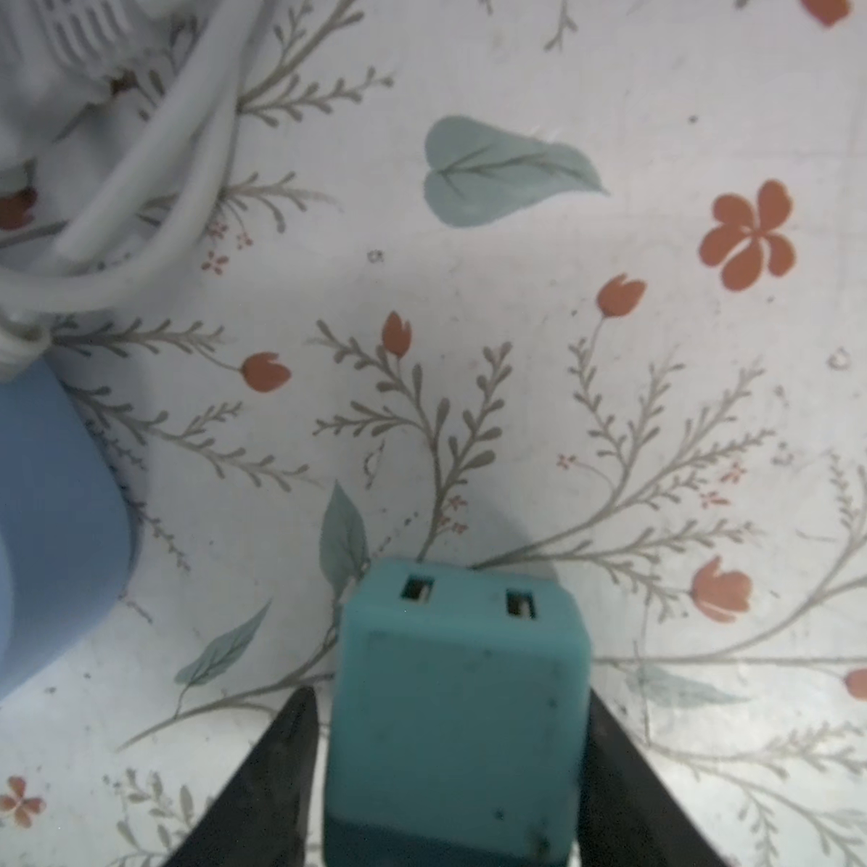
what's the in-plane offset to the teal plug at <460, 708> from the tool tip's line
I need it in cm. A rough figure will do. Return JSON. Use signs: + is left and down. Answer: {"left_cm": 0, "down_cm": -2}
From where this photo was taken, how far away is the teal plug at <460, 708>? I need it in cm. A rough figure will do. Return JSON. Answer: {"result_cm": 7}
